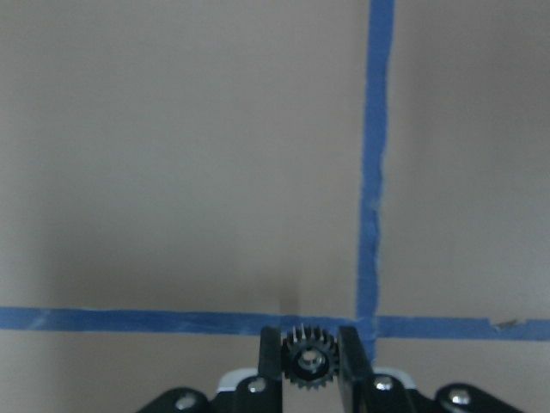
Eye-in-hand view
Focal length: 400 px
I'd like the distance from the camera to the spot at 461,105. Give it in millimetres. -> It's roughly 171 mm from the lens.
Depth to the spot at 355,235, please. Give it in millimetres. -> The spot at 355,235 sits about 176 mm away.
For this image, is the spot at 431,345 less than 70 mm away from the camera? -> no
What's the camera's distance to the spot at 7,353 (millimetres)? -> I'd estimate 178 mm.
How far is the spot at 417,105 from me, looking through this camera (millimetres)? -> Approximately 170 mm.
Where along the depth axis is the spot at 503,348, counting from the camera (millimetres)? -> Somewhere near 185 mm.
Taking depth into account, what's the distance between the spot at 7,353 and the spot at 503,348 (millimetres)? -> approx 227 mm
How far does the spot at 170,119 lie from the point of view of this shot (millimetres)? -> I'd say 168 mm.
